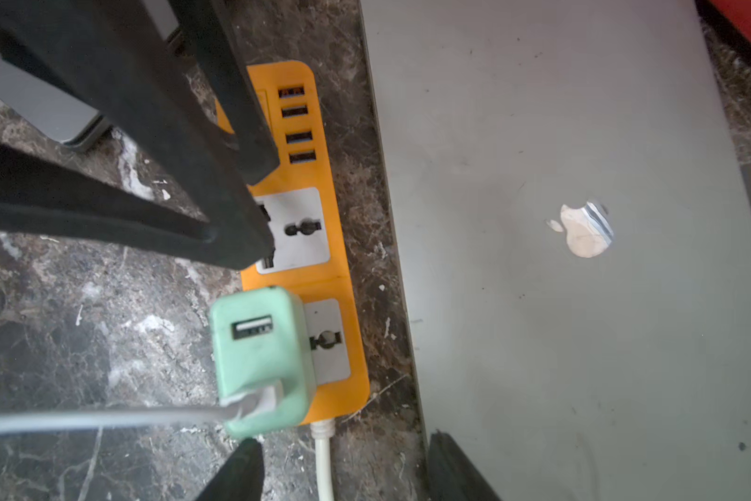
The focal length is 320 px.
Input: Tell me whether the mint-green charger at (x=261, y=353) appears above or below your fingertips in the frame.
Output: In the frame, the mint-green charger at (x=261, y=353) is above the fingertips.
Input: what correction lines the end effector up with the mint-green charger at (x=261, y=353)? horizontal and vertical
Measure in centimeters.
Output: That's 2.6 centimetres to the left and 2.5 centimetres up.
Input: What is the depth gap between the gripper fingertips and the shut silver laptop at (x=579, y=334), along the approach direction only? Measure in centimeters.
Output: About 7.5 centimetres along the axis.
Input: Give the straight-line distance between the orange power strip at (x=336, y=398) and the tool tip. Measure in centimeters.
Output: About 4.3 centimetres from the orange power strip at (x=336, y=398).
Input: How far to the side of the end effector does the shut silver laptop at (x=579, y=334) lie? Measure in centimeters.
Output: Maybe 12.4 centimetres to the right.
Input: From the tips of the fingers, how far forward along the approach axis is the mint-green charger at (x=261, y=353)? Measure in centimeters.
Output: 1.2 centimetres ahead.
